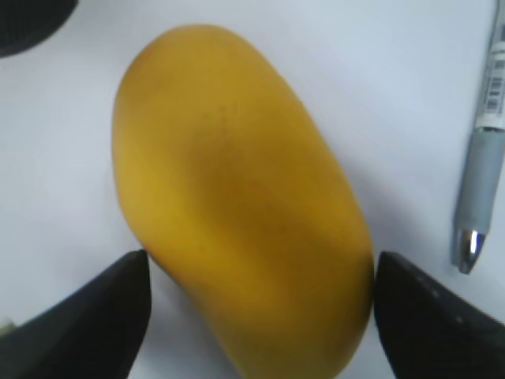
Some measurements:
In gripper coordinates, how is the mango @ [237, 213] offset from the fingertips?
(a) 1 centimeter to the left, then 3 centimeters down, then 2 centimeters back (b) 1 centimeter to the left, then 3 centimeters up, then 2 centimeters back
Answer:
(b) 1 centimeter to the left, then 3 centimeters up, then 2 centimeters back
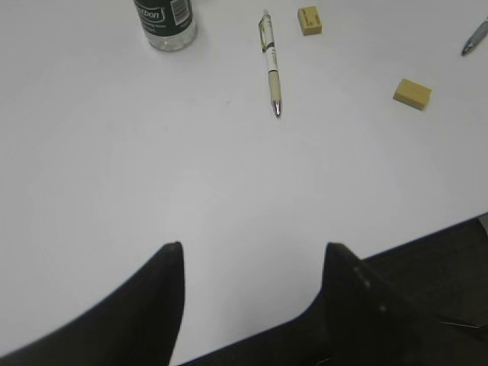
In gripper coordinates, how is the white pen @ [271, 64] offset from the fingertips?
(a) 2 centimeters to the right, then 3 centimeters up, then 32 centimeters forward (b) 2 centimeters to the right, then 3 centimeters down, then 32 centimeters forward (c) 2 centimeters to the left, then 3 centimeters up, then 32 centimeters forward (d) 2 centimeters to the left, then 3 centimeters down, then 32 centimeters forward
Answer:
(a) 2 centimeters to the right, then 3 centimeters up, then 32 centimeters forward
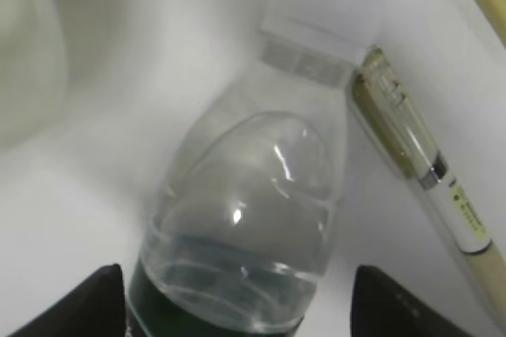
In gripper coordinates, how is the beige pen @ [423, 154] offset from the fingertips?
(a) 7 centimeters to the left, then 3 centimeters down, then 5 centimeters forward (b) 7 centimeters to the left, then 3 centimeters up, then 5 centimeters forward (c) 7 centimeters to the right, then 3 centimeters down, then 5 centimeters forward (d) 7 centimeters to the right, then 3 centimeters up, then 5 centimeters forward
Answer:
(d) 7 centimeters to the right, then 3 centimeters up, then 5 centimeters forward
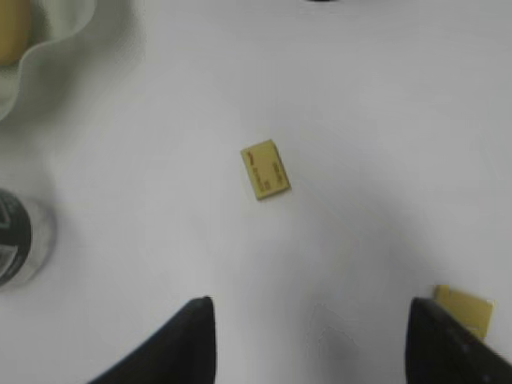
In gripper coordinates, how is the mango @ [11, 32] offset from the fingertips?
(a) 17 centimeters to the left, then 7 centimeters down, then 19 centimeters forward (b) 17 centimeters to the left, then 7 centimeters up, then 19 centimeters forward (c) 17 centimeters to the right, then 7 centimeters up, then 19 centimeters forward (d) 17 centimeters to the right, then 7 centimeters down, then 19 centimeters forward
Answer:
(b) 17 centimeters to the left, then 7 centimeters up, then 19 centimeters forward
